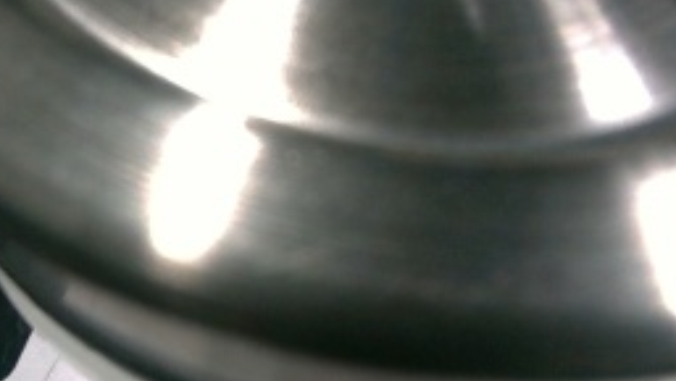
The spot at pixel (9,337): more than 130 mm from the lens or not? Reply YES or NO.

NO

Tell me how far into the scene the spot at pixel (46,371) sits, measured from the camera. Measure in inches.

It's 6 in away.

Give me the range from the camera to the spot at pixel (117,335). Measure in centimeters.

The spot at pixel (117,335) sits about 8 cm away.

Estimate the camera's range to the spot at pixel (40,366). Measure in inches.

Roughly 6 in from the viewpoint.

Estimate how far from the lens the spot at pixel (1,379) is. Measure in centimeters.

Its depth is about 8 cm.

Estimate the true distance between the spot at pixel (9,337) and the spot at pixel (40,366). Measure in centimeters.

About 10 cm apart.

